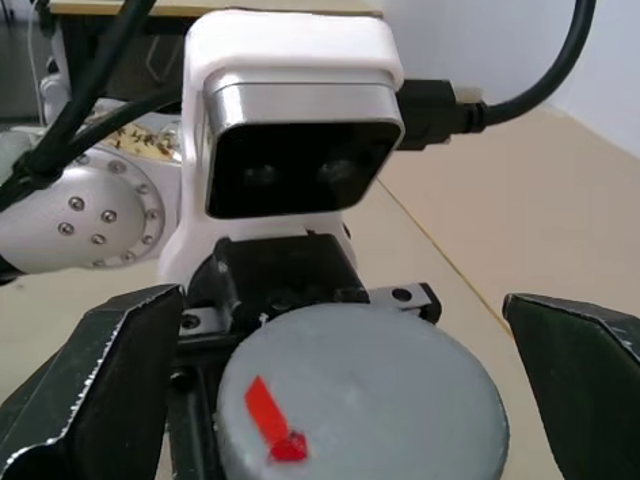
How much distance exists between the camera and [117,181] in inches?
8.01

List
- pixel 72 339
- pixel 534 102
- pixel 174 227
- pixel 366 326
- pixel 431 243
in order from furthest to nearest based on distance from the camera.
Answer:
pixel 431 243 > pixel 174 227 > pixel 534 102 > pixel 366 326 > pixel 72 339

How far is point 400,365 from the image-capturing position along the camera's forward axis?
0.098 meters

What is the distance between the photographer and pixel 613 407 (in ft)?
0.237

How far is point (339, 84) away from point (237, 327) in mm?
60

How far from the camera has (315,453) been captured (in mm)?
81

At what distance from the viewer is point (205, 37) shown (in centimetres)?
11.0

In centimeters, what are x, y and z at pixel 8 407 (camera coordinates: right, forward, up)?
(-3.6, 5.9, -1.9)

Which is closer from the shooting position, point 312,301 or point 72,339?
point 72,339

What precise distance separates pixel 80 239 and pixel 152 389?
0.149 metres

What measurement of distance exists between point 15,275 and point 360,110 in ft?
0.616

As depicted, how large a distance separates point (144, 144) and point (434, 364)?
15.5 centimetres

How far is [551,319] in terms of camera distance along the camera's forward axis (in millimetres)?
88

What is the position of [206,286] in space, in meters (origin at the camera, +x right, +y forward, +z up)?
(-0.031, 0.147, -0.013)

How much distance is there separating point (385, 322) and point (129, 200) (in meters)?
0.137

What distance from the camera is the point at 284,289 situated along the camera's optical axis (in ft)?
0.451

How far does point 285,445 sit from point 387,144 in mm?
70

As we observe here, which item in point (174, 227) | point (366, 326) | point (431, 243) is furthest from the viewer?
point (431, 243)

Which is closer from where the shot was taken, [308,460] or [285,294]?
[308,460]

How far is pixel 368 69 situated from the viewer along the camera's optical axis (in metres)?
0.115

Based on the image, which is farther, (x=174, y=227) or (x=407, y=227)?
(x=407, y=227)

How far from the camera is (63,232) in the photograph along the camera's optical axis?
208mm

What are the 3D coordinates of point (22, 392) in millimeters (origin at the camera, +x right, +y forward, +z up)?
(-35, 61, -18)
